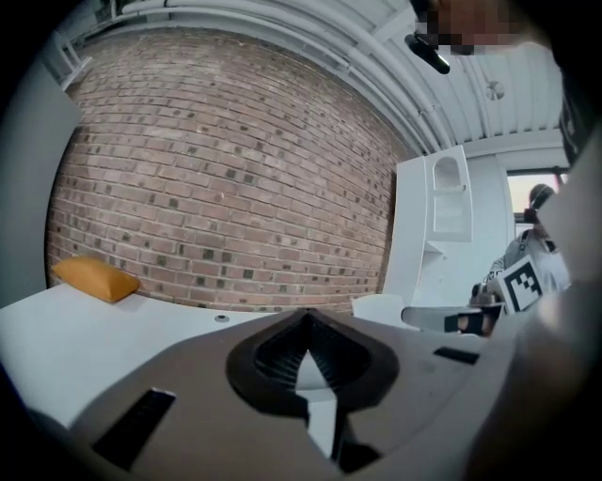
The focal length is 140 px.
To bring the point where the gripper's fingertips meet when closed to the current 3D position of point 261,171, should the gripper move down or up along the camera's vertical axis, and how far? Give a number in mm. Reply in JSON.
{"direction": "up", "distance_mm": 363}

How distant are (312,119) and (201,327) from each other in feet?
3.746

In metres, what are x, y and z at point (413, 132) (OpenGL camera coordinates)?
(1.224, 1.185, -1.103)

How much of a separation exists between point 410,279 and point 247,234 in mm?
1003

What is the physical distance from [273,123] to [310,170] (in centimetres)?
31.8

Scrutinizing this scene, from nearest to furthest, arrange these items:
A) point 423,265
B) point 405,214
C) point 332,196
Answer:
point 332,196 → point 405,214 → point 423,265

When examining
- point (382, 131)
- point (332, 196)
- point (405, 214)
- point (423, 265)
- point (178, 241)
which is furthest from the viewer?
point (423, 265)

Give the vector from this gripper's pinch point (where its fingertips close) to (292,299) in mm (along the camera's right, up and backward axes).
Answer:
(-63, -253, -582)

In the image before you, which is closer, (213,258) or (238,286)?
(213,258)

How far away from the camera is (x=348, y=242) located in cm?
84.5

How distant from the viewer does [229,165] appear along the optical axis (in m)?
0.531

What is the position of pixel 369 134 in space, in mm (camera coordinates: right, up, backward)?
(535, 847, -927)

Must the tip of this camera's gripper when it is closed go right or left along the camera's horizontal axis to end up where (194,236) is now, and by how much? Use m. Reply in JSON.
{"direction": "left", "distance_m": 0.442}

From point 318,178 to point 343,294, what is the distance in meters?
0.721

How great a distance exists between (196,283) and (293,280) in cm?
44.0

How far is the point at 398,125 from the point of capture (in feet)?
3.725

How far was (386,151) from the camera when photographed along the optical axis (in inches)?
40.70

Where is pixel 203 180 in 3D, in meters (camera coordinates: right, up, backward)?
(-0.407, 0.242, -0.488)

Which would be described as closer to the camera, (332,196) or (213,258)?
(213,258)

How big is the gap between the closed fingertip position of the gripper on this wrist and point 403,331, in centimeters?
6.8

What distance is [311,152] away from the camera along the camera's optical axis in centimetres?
70.4

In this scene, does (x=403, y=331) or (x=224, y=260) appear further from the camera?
(x=224, y=260)

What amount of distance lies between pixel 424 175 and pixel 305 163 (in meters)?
0.885

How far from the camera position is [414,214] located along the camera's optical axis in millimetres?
841

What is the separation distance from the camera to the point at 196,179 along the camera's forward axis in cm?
47.3

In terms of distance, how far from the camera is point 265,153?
596 mm

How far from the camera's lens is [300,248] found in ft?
2.299
